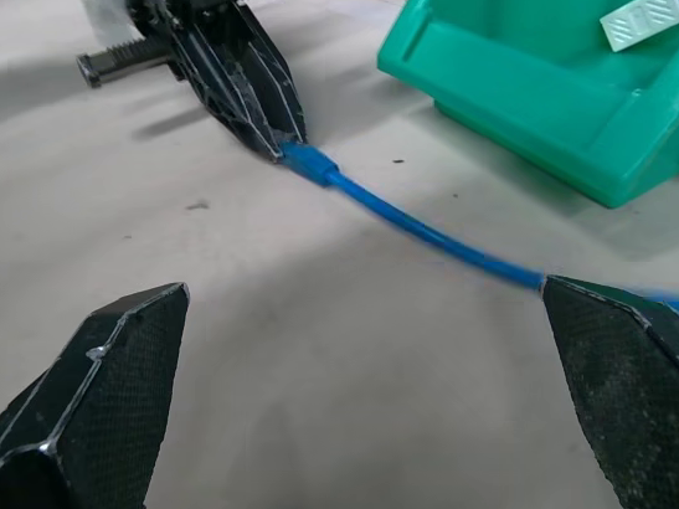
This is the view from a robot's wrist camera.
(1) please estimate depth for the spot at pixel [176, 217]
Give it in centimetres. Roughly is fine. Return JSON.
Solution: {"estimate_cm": 17}
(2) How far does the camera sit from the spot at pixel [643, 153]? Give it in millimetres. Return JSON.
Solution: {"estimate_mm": 125}
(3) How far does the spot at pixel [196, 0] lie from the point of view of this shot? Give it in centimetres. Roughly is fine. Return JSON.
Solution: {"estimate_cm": 19}
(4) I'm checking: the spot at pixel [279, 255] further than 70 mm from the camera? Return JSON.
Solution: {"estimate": true}
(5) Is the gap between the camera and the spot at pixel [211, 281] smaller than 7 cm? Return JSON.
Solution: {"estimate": false}
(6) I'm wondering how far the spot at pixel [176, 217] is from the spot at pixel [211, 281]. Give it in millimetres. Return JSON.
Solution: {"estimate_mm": 37}
